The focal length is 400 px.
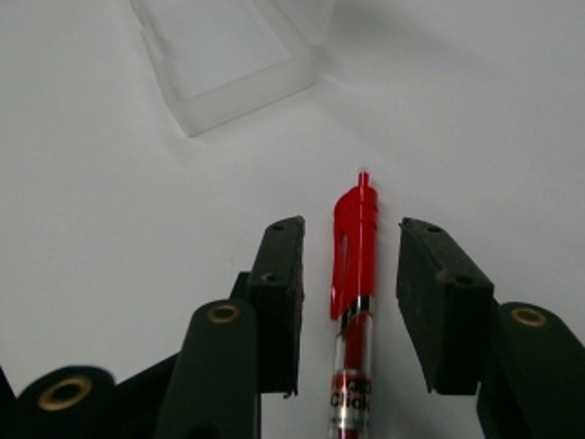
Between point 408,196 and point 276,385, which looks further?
point 408,196

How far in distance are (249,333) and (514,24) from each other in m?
0.213

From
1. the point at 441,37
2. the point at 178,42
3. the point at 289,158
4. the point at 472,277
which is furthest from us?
the point at 178,42

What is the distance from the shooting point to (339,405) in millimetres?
114

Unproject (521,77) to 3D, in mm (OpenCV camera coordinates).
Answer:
(105, -65, 176)

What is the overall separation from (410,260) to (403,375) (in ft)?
0.170

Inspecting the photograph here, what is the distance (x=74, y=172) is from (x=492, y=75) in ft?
0.675

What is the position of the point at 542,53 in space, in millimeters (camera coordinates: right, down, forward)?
(118, -78, 181)

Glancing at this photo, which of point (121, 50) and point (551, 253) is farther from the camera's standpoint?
point (121, 50)

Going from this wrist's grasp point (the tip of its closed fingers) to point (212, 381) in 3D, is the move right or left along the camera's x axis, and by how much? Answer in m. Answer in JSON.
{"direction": "left", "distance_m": 0.025}

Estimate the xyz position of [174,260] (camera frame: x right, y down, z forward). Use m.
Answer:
(-0.047, 0.016, 0.160)

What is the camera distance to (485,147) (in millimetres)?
160

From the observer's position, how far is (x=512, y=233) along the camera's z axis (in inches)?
5.43

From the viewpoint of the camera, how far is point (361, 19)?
222 mm

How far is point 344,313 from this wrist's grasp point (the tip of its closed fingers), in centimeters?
3.0

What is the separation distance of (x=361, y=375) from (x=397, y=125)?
0.109 metres

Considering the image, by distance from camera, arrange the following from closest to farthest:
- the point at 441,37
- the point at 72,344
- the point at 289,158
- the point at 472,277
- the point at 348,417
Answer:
the point at 472,277 → the point at 348,417 → the point at 72,344 → the point at 289,158 → the point at 441,37

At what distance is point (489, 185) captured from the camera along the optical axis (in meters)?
0.150

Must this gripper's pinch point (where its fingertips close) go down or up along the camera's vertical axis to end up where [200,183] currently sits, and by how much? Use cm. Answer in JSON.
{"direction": "up", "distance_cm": 2.2}

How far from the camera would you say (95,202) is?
186 mm

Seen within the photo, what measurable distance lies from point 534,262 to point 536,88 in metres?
0.087

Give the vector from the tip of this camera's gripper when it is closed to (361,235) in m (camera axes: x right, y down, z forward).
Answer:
(0.010, -0.001, 0.031)

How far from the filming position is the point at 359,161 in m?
0.169

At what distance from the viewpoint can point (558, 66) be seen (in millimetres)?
175

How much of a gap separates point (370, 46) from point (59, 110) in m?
0.176

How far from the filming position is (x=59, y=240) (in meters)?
0.178
